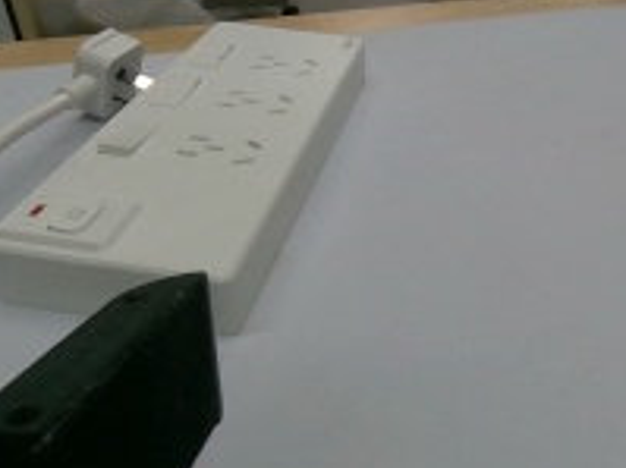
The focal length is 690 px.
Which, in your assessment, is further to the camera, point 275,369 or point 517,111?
point 517,111

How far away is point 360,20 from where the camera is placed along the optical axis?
1.757 ft

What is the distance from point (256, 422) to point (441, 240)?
0.369 feet

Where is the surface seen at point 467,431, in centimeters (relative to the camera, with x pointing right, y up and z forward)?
(4.7, -6.1, 20.3)

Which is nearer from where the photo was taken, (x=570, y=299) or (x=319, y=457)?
(x=319, y=457)

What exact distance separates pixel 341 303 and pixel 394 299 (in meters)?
0.020

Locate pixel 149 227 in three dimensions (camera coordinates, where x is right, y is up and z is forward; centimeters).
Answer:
(-5.5, 0.2, 25.2)

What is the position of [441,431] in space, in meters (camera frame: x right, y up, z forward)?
(0.039, -0.061, 0.204)

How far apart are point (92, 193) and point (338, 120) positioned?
12.9cm

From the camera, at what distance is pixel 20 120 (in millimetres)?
312

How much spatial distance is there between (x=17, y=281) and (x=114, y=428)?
0.194m

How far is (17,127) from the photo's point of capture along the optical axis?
12.15 inches

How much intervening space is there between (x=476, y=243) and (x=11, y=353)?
0.172 m

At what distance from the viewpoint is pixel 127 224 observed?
252mm

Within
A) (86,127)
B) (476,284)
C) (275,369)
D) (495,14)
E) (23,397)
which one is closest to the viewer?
(23,397)

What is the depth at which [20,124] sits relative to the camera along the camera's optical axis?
31.1cm

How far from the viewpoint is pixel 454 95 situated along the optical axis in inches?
15.29

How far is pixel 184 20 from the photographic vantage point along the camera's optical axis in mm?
1884

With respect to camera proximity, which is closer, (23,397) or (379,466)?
(23,397)

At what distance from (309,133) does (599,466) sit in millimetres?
182

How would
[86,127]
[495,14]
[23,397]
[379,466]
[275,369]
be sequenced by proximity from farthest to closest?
[495,14] > [86,127] > [275,369] > [379,466] > [23,397]

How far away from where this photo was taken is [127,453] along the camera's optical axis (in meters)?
0.079

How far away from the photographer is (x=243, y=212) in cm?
25.7
